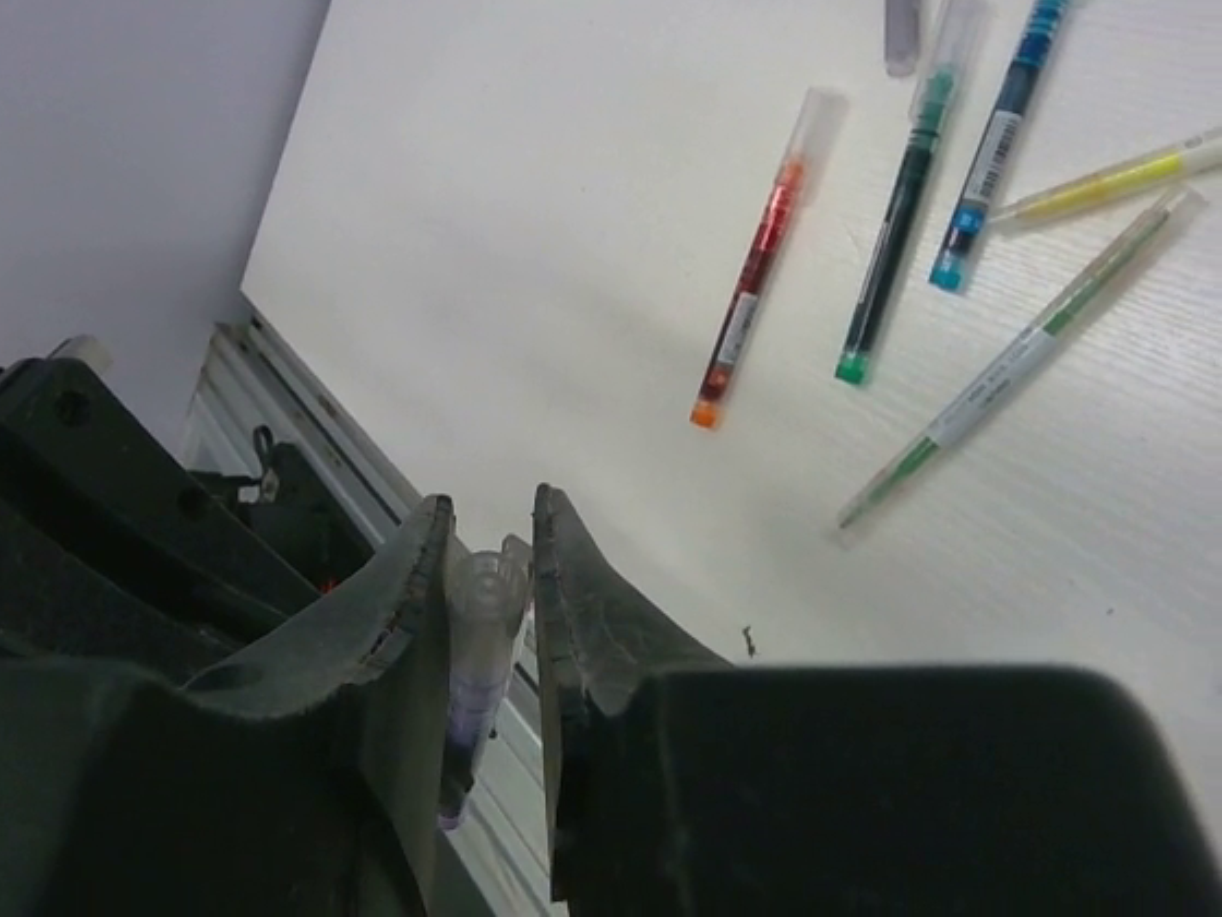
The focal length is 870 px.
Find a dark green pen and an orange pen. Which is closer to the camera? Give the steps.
Dark green pen: at (963, 12), depth ~ 30.0 cm
Orange pen: at (812, 140), depth ~ 34.0 cm
Depths: 30.0 < 34.0
Answer: dark green pen
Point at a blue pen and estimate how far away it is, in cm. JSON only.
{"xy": [991, 162], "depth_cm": 28.2}
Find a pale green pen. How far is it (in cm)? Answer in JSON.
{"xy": [1031, 350], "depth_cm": 26.7}
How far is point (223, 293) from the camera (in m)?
0.766
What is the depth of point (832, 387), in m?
0.321
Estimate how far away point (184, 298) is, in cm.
74.9
